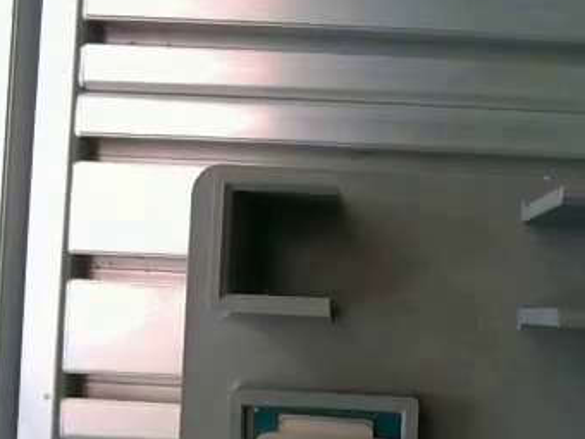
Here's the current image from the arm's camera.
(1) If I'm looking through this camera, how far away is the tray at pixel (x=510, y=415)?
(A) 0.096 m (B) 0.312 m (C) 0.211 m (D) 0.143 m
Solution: (C)
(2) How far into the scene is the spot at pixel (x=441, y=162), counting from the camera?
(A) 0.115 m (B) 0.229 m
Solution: (B)
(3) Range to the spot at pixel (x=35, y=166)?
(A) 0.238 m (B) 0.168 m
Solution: (A)
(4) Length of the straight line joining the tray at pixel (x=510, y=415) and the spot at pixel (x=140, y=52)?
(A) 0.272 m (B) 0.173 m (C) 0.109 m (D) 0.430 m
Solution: (B)
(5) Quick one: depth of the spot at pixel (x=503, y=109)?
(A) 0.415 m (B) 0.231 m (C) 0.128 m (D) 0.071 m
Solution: (B)
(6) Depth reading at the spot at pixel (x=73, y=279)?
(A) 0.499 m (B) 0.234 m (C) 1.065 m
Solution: (B)
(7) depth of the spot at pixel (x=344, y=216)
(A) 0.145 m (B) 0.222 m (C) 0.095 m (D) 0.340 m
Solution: (B)
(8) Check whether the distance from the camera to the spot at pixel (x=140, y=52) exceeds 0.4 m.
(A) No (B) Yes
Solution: (A)
